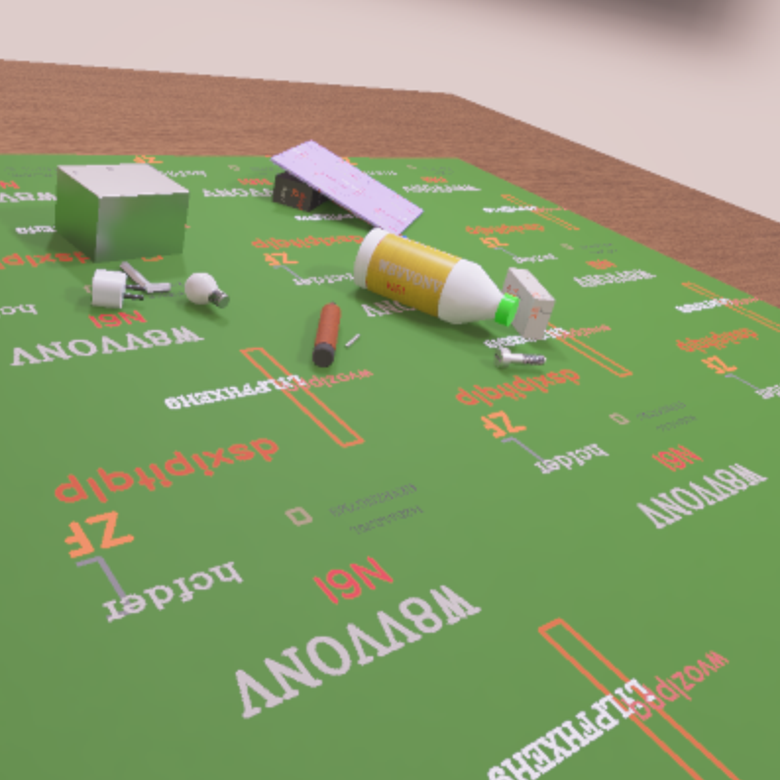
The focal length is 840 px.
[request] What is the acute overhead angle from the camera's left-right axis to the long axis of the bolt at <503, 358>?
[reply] 17°.
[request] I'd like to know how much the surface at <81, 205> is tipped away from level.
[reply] 90°.
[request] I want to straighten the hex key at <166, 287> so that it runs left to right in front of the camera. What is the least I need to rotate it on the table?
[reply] 49°.
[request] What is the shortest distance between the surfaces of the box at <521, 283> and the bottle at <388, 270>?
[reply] 1.5 cm.
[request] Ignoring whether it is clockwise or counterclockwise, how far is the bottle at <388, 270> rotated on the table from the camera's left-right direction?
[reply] 26°.
